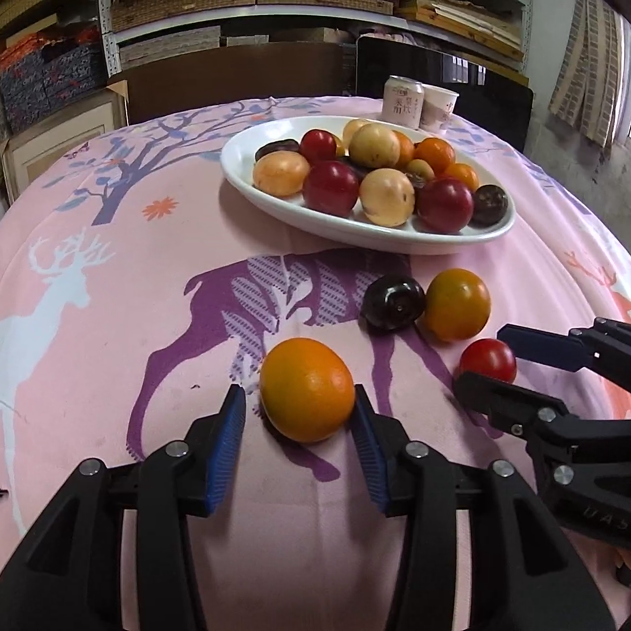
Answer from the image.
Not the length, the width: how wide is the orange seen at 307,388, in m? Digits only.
0.03
